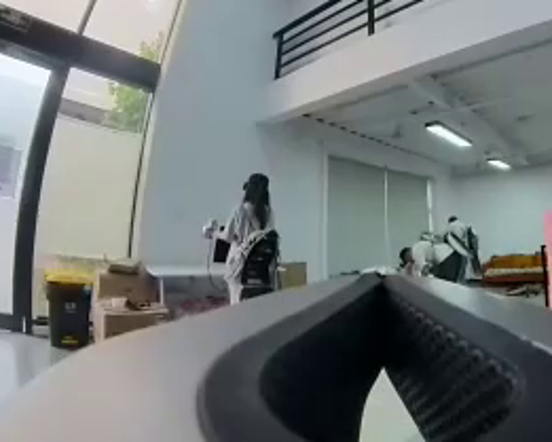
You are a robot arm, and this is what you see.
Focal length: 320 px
Depth of point column 472, row 83 from the viewer? The camera is separated from point column 472, row 83 by 2.71m.
Which one is less deep in the scene, point column 536, row 206 or point column 159, row 117? Depth-wise, of point column 536, row 206 and point column 159, row 117, the nearer is point column 159, row 117.
At what distance from the camera does point column 125, row 24 appear? The depth of point column 125, row 24 is 3.15m.
Please report the distance between the lens and point column 548, row 161. The picture puts point column 548, row 161 at a depth of 4.88m.
